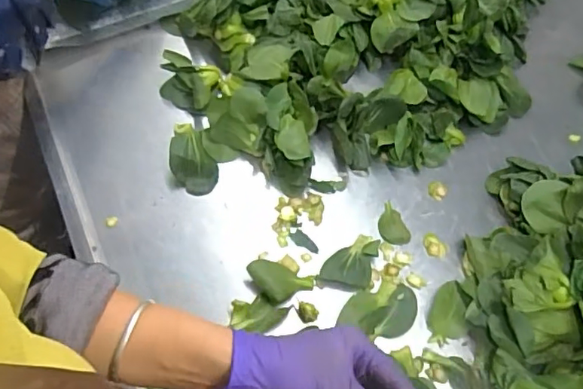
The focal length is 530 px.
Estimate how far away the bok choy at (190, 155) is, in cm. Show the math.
Edges: (182, 123), (200, 196)
Physical span: about 9.8 cm
Apparent span = sqrt((200 - 182)^2 + (196 - 123)^2) = 75 px
Depth = focal length * physical span / apparent span = 530 * 9.8 / 75 = 69.3 cm
